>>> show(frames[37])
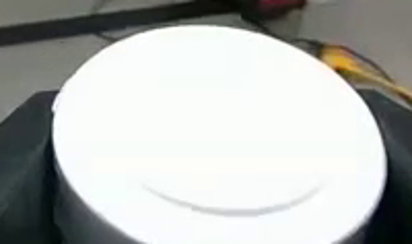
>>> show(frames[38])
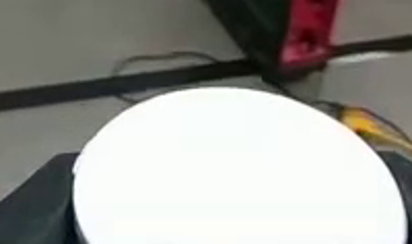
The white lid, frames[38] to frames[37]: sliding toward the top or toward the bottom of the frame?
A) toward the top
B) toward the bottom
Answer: A)
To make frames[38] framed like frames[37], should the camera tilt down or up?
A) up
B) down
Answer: B)
